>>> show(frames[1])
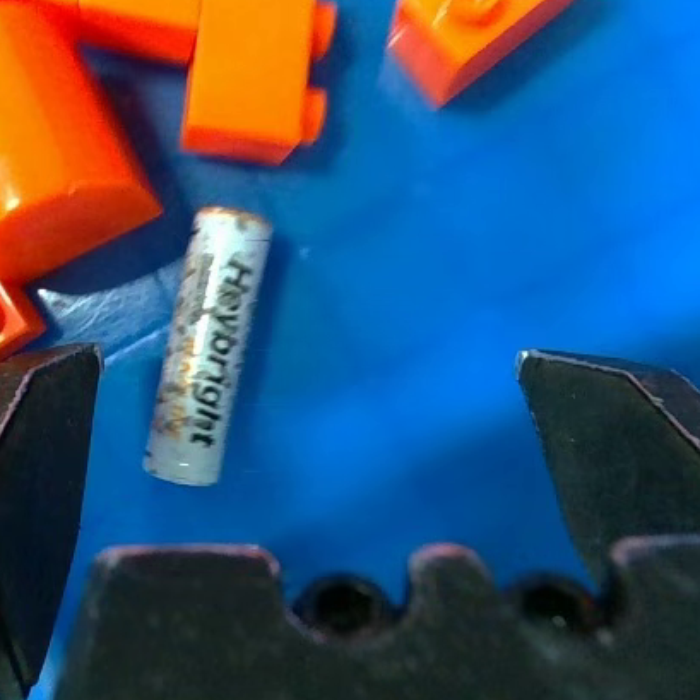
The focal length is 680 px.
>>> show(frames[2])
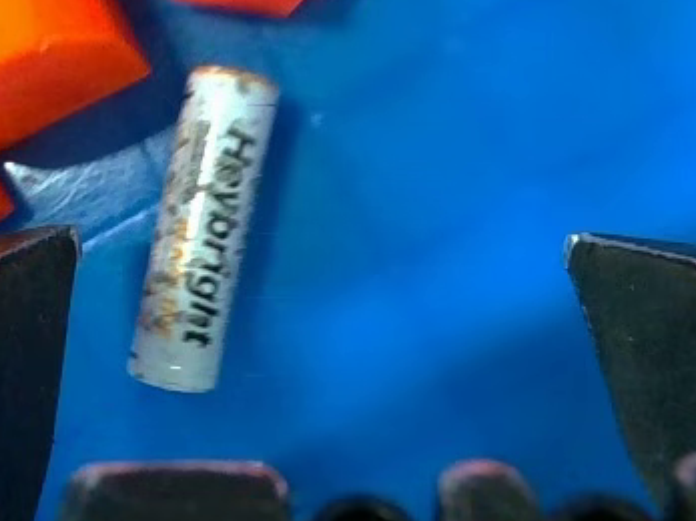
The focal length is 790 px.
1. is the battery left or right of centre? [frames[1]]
left
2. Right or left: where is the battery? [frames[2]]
left
